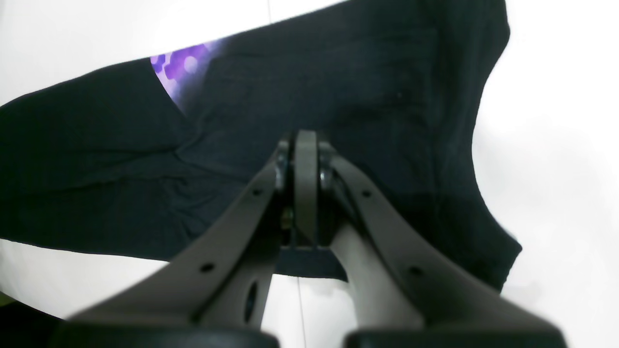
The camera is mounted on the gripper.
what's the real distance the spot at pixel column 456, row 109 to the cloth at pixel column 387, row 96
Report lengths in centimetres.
Roughly 4.6 centimetres in a straight line.
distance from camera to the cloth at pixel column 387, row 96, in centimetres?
18.8 centimetres from the camera.
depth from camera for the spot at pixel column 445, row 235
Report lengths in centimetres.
19.0 centimetres or so.
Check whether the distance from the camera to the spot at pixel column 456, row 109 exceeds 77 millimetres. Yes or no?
Yes.
